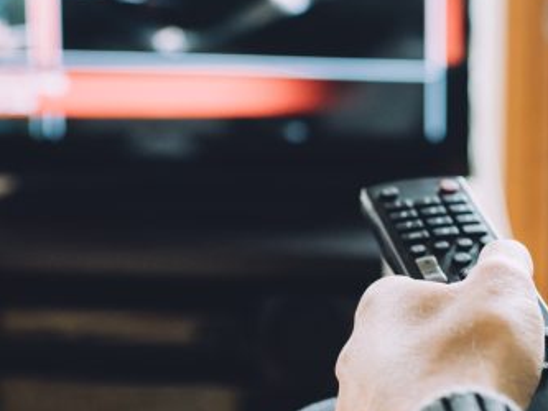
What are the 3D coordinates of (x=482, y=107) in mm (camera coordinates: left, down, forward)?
(-335, -157, 1779)

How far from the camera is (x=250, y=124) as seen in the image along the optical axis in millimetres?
1497

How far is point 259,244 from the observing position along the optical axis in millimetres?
1351

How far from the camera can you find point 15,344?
4.63ft

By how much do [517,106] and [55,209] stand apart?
744 mm

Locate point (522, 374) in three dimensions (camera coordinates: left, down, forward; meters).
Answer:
(-0.13, 0.09, 0.56)

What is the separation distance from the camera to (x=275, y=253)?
1.31m

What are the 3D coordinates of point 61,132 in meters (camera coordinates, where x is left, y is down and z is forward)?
(0.29, -0.10, 1.52)

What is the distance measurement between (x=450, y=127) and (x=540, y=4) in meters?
0.42

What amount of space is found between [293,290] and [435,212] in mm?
443

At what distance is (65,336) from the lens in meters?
1.40

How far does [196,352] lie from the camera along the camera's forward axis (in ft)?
4.50

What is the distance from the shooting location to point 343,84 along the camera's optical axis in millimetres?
1466

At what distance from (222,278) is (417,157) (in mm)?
310

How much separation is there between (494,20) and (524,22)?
0.15 ft

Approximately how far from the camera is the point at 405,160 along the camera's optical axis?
4.77 feet

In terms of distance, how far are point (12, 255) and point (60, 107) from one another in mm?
256

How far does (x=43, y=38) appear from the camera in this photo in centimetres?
152
